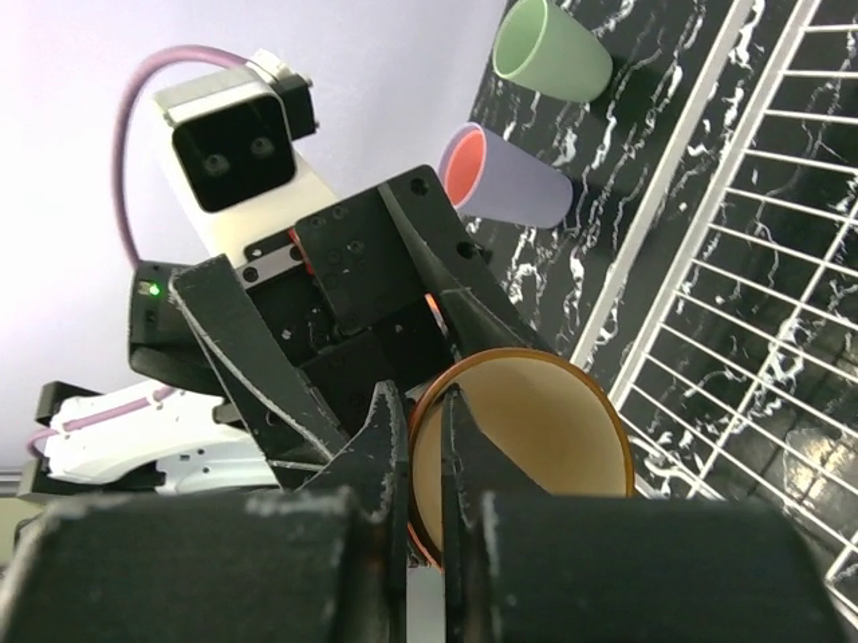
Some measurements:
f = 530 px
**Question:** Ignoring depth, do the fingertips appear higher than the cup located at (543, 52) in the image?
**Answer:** no

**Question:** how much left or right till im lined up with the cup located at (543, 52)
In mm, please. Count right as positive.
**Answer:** 104

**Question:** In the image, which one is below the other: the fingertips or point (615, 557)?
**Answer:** point (615, 557)

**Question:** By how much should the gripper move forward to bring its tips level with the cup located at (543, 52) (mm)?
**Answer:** 419

